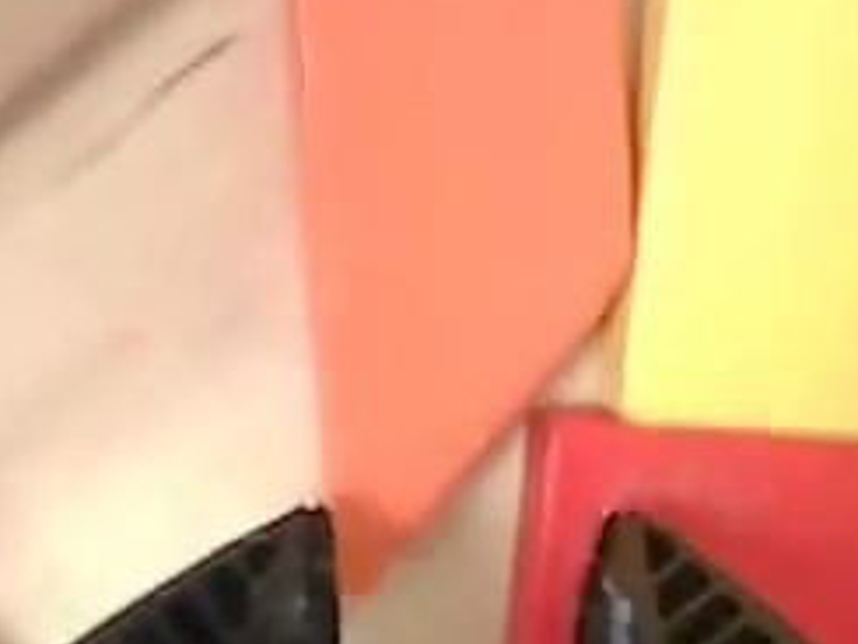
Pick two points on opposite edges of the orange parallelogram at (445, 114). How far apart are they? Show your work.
Real size ≈ 2.8 cm
Endpoints: (289, 121), (632, 106)
Size in pixels = √((632 − 289)² + (121 − 106)²) = 343 px
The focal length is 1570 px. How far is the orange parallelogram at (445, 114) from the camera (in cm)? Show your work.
Depth = focal length × real size / size in pixels = 1570 × 2.8 / 343 = 12.8 cm
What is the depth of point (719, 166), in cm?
12.9
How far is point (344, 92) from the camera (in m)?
0.125
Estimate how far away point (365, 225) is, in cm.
12.6
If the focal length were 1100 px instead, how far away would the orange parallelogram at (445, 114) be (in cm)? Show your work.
Depth = focal length × real size / size in pixels = 1100 × 2.8 / 343 = 9.0 cm
